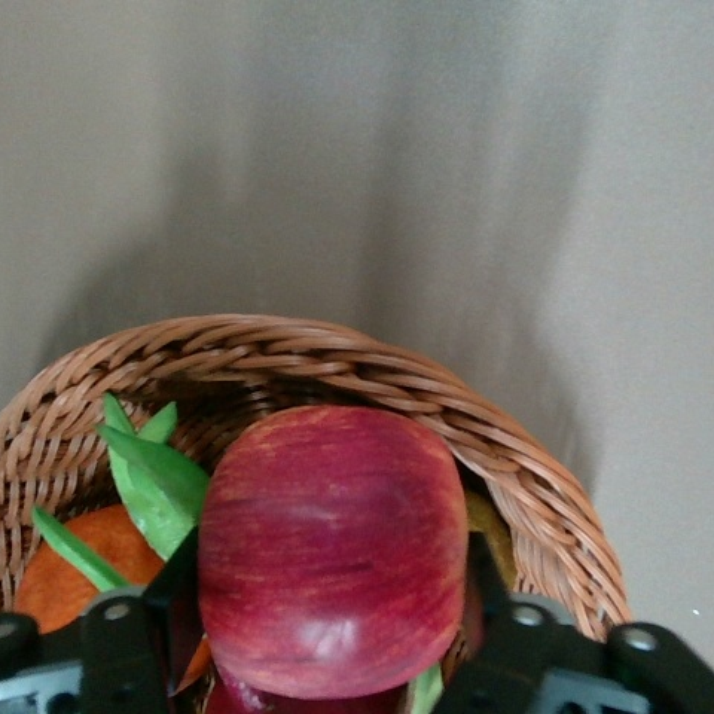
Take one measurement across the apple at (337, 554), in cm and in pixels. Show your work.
Actual size ≈ 6.3 cm
Endpoints: (198, 554), (466, 554)
Apparent size = 466 − 198 = 268 px
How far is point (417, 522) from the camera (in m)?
0.130
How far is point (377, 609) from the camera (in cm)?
12.2
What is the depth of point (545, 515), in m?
0.166
